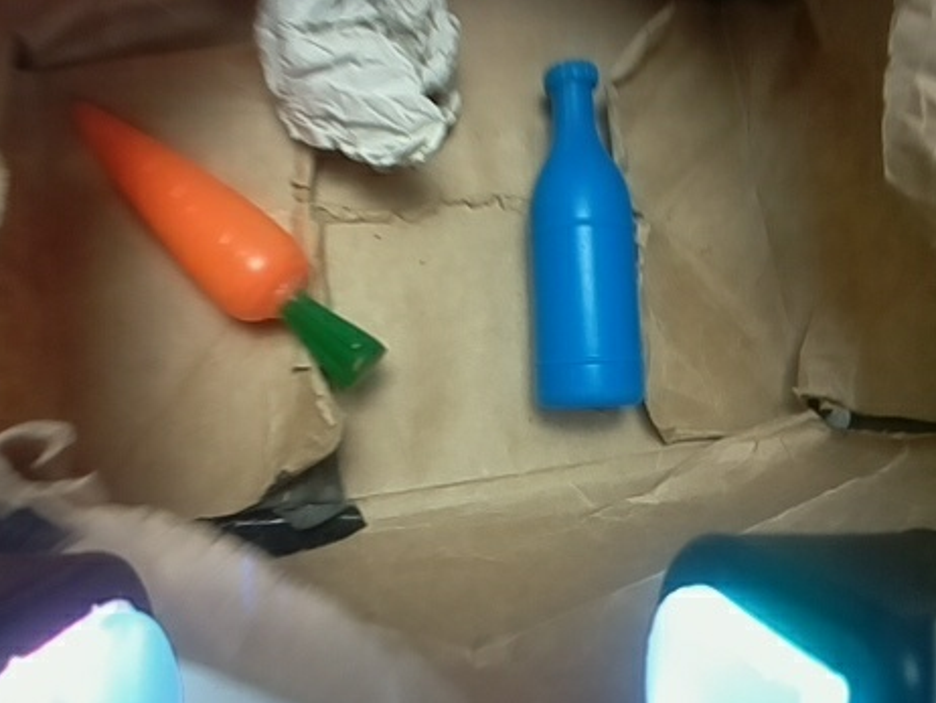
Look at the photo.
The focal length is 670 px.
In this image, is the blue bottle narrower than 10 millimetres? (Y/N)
N.
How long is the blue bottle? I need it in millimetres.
108 millimetres.
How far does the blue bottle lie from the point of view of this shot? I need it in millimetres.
198 millimetres.
